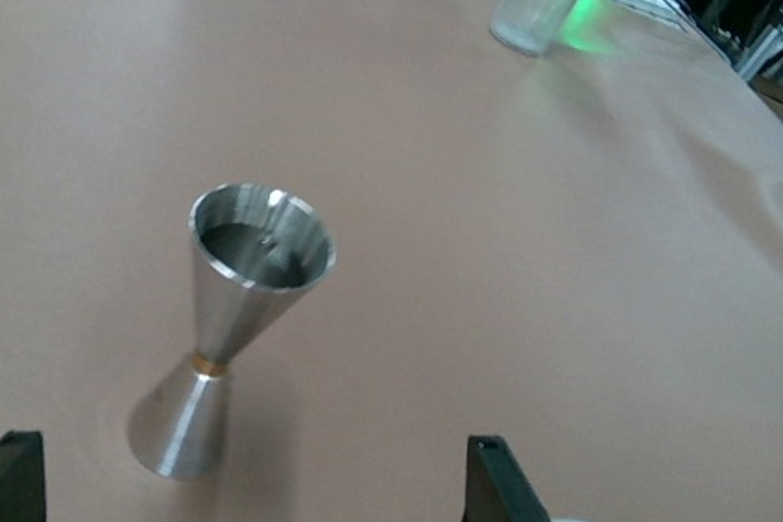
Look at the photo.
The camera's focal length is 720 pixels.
Q1. What's the depth of the jigger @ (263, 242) in this frame in centimetres? Use a full sentence.
A1. The camera sees the jigger at a depth of 24.7 cm.

Q2. In the wrist camera, up or down from the end effector centerline, how far is the jigger in centimetres? Use a full sentence.
A2. The up/down offset of the jigger from the tool axis, in the gripper's own frame, is 3.2 cm up.

